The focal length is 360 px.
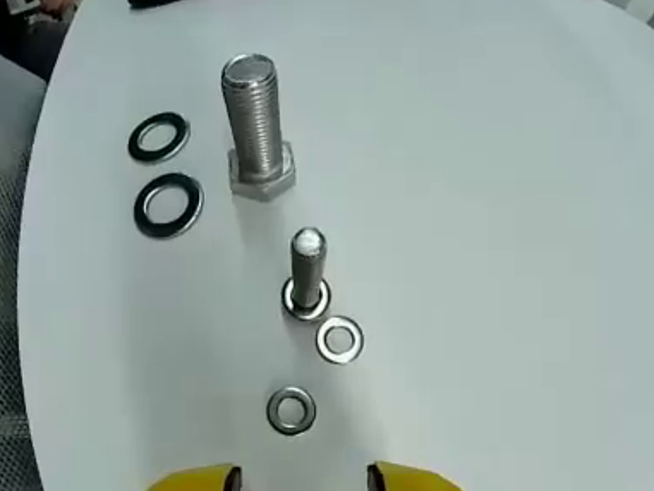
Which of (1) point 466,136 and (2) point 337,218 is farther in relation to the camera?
(1) point 466,136

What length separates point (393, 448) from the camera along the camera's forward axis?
0.417 ft

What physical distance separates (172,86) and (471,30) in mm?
238

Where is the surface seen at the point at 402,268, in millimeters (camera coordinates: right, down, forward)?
(33, 10, 158)

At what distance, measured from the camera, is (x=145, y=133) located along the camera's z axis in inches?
7.05

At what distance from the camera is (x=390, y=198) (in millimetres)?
171

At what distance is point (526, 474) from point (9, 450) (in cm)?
27.1

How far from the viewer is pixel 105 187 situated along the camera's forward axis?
0.542 feet

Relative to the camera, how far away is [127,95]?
194 millimetres

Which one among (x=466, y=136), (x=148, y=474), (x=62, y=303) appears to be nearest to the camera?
(x=148, y=474)

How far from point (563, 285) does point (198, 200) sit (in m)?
0.190

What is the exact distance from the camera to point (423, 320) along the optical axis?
0.489 feet

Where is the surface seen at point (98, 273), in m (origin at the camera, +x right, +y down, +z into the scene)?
(-0.107, 0.010, 0.146)

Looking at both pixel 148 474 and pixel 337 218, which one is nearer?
pixel 148 474

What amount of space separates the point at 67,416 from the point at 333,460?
121mm

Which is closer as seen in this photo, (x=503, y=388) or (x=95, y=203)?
(x=503, y=388)

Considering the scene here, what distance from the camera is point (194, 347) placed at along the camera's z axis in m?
0.137

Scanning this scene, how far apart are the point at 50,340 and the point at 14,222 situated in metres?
0.108

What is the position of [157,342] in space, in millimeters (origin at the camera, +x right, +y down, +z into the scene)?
(-71, 39, 136)

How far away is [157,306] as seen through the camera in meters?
0.142

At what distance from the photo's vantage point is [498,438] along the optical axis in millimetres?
131

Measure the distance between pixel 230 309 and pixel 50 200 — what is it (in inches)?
5.12

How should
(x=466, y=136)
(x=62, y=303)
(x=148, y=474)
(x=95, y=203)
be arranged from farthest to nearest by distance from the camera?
(x=466, y=136)
(x=95, y=203)
(x=62, y=303)
(x=148, y=474)
